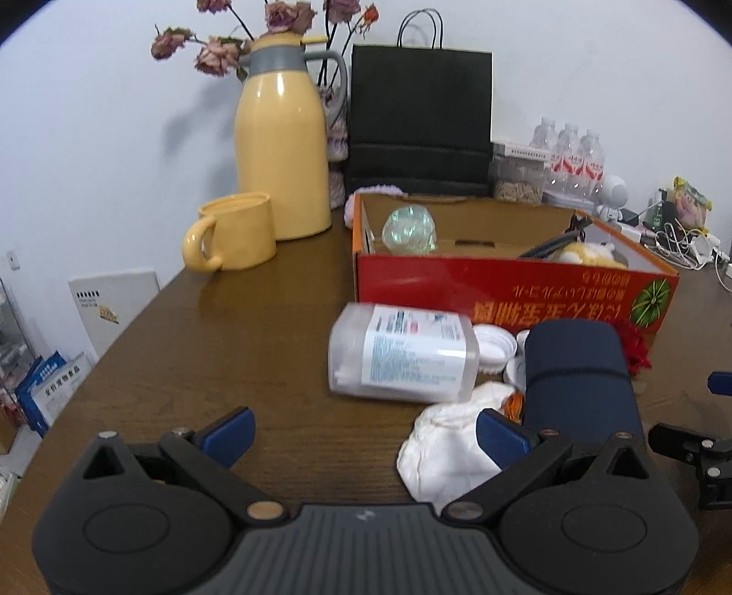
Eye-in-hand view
Prompt: which one closer to camera, the yellow mug near (233, 238) or the black paper bag near (419, 119)? Answer in a sentence.
Response: That would be the yellow mug.

Prompt: The white cloth near (452, 449) and the iridescent ball near (406, 228): which one is nearer to the camera? Answer in a sentence.
Response: The white cloth is closer.

Prompt: What is the distance between the camera and the yellow thermos near (281, 151)? Answer in a sentence.
Response: It's about 40 cm away.

Prompt: Give the depth of the point at (189, 406) relative to the camera. Tell me briefly.
Response: 20 cm, roughly.

Prompt: Let me know the depth of the red cardboard box near (512, 293). Answer in a sentence.
Response: It's roughly 24 cm from the lens.

Prompt: How far off is the point at (278, 165) from whoever took this picture? Answer in a sentence.
Response: I'd estimate 40 cm.

Prompt: When you look at this picture and think about how far things are from the camera, which would you say is nearer, the point at (546, 94) or the point at (353, 476)? Answer in a sentence.
Response: The point at (353, 476) is nearer.

Prompt: How far is the point at (291, 184) from me, looking through this camera? Answer in a sentence.
Response: The depth is 42 cm.

